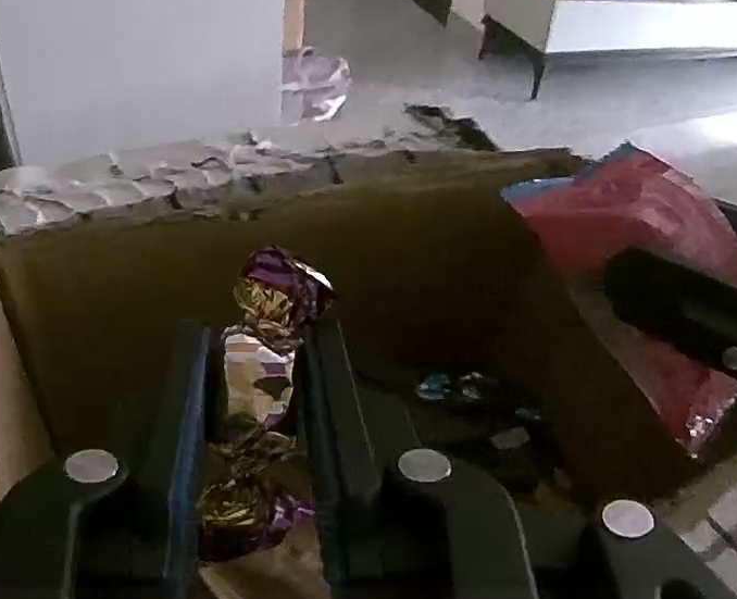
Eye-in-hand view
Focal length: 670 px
**Question:** Between the candy @ (x=264, y=367) and the box @ (x=90, y=302), which is nearer the lens?
**Answer:** the candy

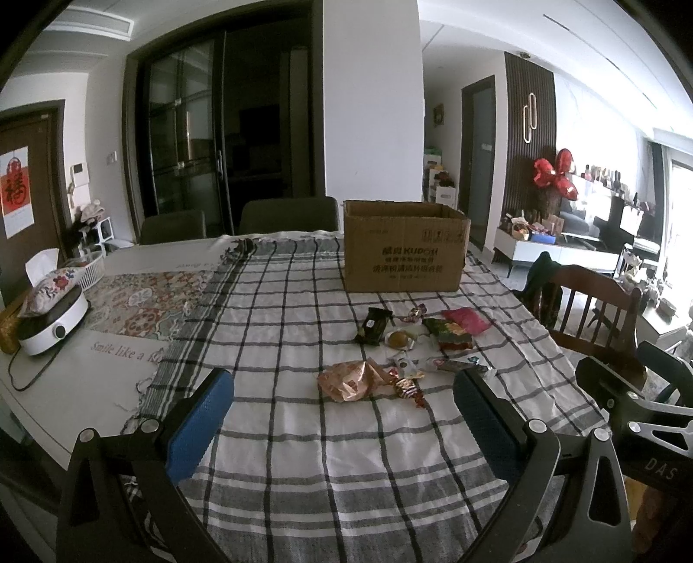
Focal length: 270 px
**Question:** Between the crumpled tan packet @ (x=353, y=381) and the black bar @ (x=373, y=325), which is nearer the lens?
**Answer:** the crumpled tan packet

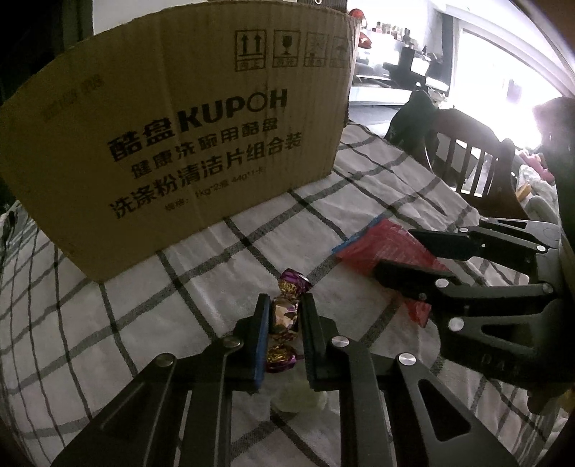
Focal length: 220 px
**Question:** Between the box @ (x=173, y=137) and the packet @ (x=381, y=248), which is nearer the lens?
**Answer:** the box

